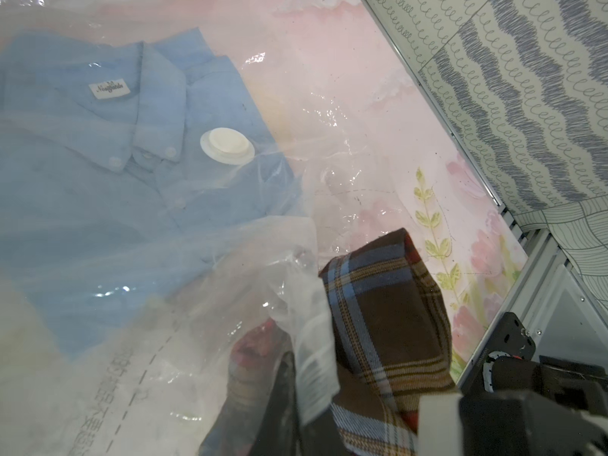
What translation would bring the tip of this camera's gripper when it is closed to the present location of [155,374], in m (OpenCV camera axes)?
(-0.137, 0.080, 0.143)

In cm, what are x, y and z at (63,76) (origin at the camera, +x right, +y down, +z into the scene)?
(-25.4, -15.0, 26.1)

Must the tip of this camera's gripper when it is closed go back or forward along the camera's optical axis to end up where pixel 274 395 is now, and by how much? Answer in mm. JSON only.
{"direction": "back", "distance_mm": 22}

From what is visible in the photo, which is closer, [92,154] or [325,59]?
[92,154]

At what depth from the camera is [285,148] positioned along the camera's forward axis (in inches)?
13.33

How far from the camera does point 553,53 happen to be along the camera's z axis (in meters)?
0.380

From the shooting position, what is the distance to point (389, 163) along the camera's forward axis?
400mm

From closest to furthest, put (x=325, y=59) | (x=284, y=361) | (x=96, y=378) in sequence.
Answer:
(x=284, y=361)
(x=96, y=378)
(x=325, y=59)

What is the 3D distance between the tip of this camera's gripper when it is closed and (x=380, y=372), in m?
0.067

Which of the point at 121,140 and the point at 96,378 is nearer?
the point at 96,378

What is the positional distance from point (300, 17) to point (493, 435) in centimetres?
49.0

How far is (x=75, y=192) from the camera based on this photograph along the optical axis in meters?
0.246

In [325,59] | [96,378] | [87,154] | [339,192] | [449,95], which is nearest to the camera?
[96,378]

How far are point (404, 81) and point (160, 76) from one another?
39.0 centimetres

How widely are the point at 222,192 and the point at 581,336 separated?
0.663 metres

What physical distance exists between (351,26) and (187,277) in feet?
1.498

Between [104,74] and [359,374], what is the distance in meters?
0.370

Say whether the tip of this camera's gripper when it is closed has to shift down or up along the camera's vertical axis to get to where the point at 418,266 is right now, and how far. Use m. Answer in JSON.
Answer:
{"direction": "up", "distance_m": 0.029}

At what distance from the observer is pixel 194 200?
0.283m

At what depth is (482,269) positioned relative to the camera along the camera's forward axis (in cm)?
42.5

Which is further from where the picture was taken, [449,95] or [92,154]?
[449,95]

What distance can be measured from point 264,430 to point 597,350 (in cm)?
70.8

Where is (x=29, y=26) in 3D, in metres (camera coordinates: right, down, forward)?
(-0.289, -0.200, 0.259)

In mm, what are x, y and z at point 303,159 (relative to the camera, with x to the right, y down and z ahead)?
(-1, -88, 346)

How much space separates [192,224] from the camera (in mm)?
277

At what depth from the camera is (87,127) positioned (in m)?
0.260

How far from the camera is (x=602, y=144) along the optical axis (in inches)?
15.61
